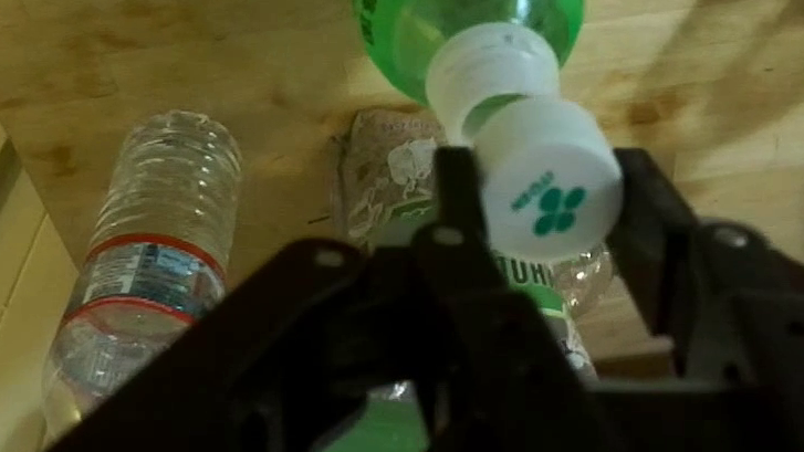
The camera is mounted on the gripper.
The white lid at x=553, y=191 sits 15.2cm from the camera.
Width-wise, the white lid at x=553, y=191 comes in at 2.6cm.
